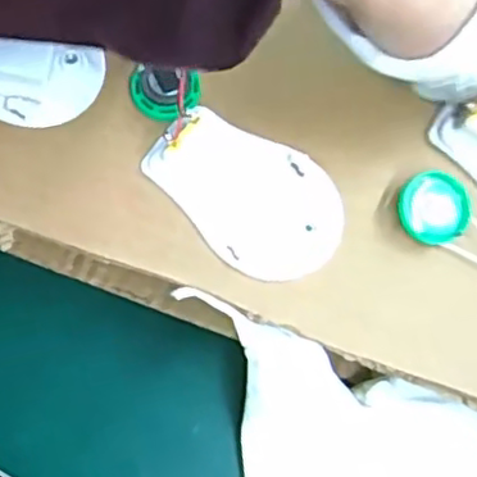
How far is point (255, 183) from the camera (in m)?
0.299
